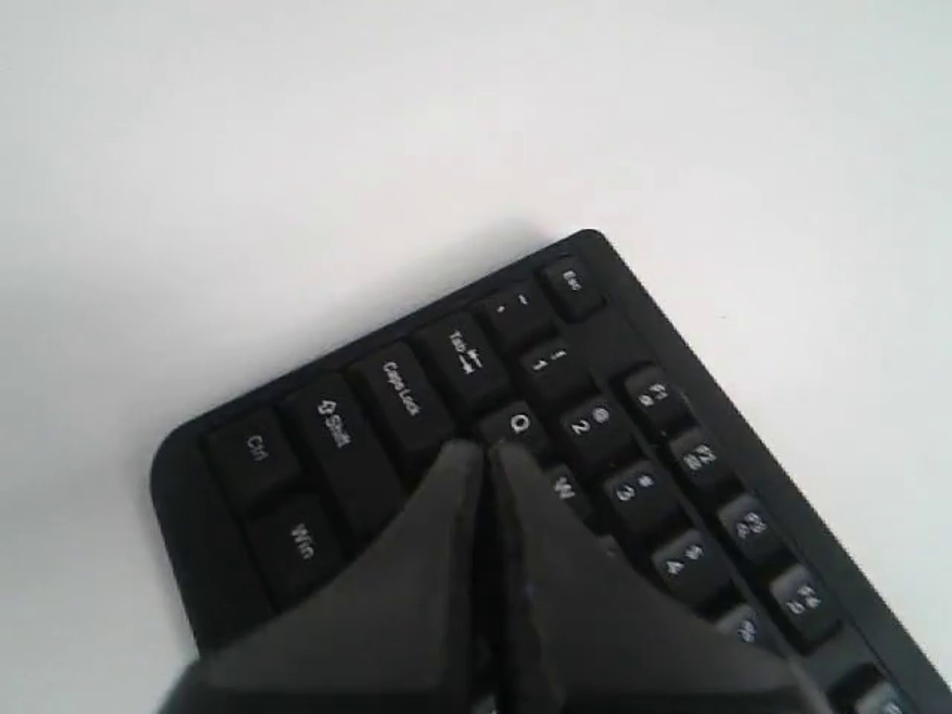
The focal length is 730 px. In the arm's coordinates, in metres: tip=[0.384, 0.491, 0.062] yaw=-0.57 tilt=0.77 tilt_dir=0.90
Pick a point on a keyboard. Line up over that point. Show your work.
Keyboard: pixel (554, 356)
Spot straight below the gripper: (444, 573)
Error right in the picture ~ 0.025 m
Error up in the picture ~ 0.053 m
Picture right, in the arm's axes = (cos(yaw), sin(yaw)) = (cos(-0.57), sin(-0.57)) = (0.842, -0.540)
Picture up, in the arm's axes = (-sin(yaw), cos(yaw)) = (0.540, 0.842)
Move = error right * picture right + error up * picture up = 0.025 * (0.842, -0.540) + 0.053 * (0.540, 0.842) = (0.050, 0.031) m
Target = tip + move = (0.384, 0.491) + (0.050, 0.031) = (0.434, 0.522) m
Length of the move = sqrt(0.050**2 + 0.031**2) = 0.059 m
Lined up before moving (within 0.02 m)? 0.059 >= 0.02, so no
